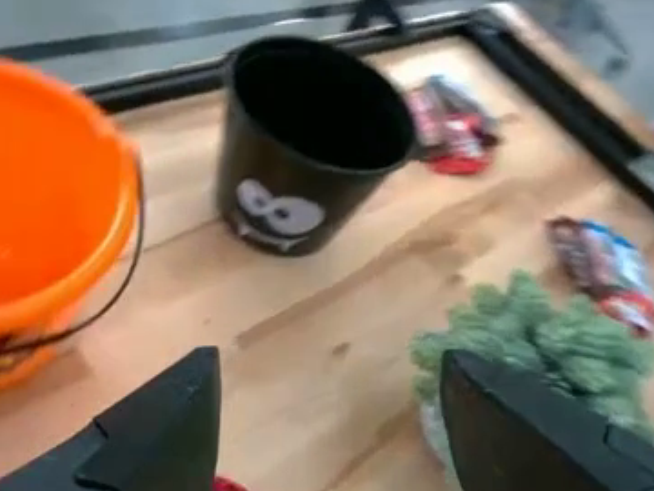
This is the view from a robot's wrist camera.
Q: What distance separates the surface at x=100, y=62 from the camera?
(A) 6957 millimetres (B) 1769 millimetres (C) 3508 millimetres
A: B
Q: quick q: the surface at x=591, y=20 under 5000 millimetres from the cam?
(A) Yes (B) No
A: A
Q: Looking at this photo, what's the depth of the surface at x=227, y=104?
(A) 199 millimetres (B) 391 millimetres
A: B
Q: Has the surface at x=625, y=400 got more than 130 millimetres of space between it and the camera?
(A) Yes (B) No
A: A
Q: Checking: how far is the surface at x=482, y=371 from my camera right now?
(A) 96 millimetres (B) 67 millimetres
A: A
